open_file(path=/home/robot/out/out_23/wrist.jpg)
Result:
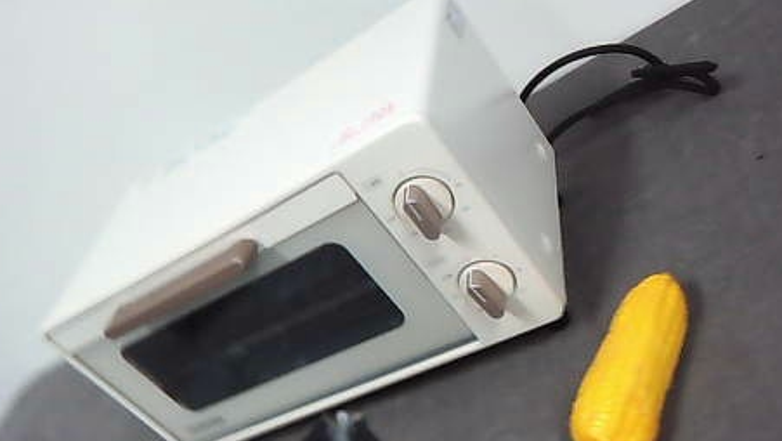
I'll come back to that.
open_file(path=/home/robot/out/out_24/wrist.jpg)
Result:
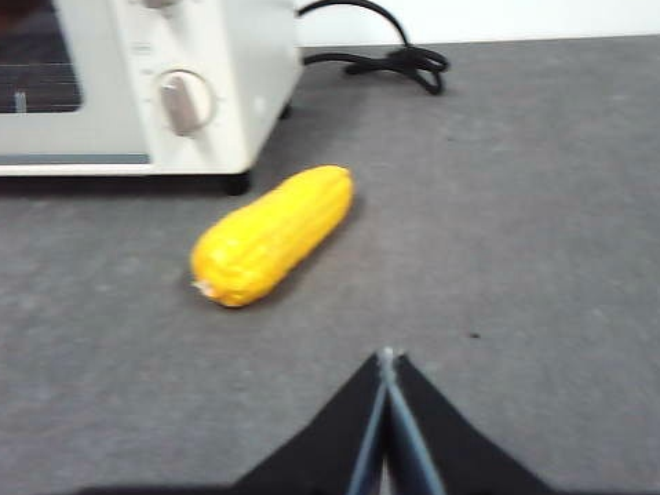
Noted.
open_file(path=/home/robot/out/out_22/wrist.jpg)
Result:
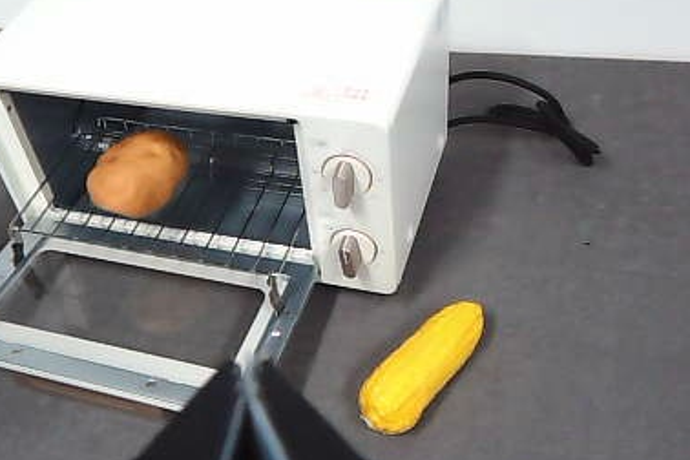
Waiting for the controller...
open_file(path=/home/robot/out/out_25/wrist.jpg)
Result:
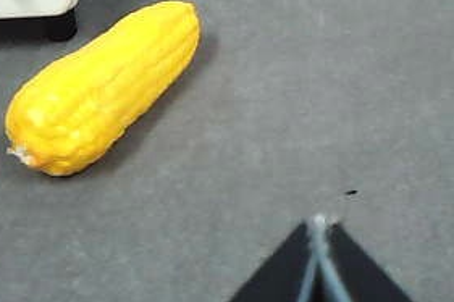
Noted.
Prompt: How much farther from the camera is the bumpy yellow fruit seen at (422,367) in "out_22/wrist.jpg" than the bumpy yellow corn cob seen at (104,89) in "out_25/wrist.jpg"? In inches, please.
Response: 10.8 in

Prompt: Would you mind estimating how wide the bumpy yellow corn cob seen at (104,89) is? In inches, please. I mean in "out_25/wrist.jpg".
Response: 1.7 in

